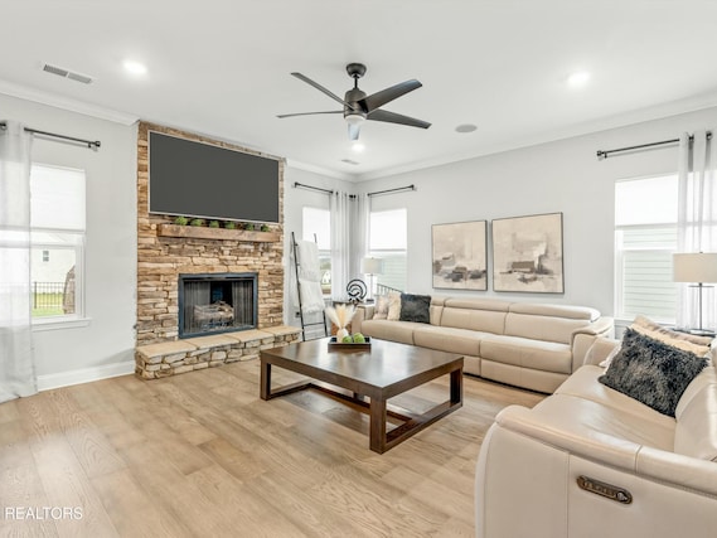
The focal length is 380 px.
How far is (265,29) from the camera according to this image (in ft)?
8.83

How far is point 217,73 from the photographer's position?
11.0ft

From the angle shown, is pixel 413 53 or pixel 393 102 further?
pixel 393 102

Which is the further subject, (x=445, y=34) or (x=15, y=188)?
(x=15, y=188)

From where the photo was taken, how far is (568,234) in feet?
14.8

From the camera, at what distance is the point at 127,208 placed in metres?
4.38

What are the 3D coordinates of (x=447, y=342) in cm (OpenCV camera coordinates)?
(103, 84, 435)

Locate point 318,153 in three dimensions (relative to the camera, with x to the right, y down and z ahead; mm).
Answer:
(-586, -1706, 5637)

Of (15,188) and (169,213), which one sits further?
(169,213)

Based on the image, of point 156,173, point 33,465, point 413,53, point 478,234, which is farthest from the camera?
point 478,234

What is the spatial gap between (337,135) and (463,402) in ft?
11.3

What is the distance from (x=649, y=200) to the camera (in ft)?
13.2

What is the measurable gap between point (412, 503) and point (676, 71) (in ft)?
12.8

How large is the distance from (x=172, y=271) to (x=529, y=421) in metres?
4.41

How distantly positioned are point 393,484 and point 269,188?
4429mm

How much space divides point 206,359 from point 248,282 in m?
1.33

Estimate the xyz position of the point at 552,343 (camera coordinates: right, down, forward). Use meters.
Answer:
(2.00, 0.77, 3.87)

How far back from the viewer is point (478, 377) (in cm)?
412

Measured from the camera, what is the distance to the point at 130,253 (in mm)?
4399

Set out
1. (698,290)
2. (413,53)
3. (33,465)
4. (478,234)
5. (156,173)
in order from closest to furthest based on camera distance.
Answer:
1. (33,465)
2. (413,53)
3. (698,290)
4. (156,173)
5. (478,234)

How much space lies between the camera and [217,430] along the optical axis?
2834 millimetres

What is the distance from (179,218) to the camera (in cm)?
470

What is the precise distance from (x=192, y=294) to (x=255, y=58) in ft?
9.93
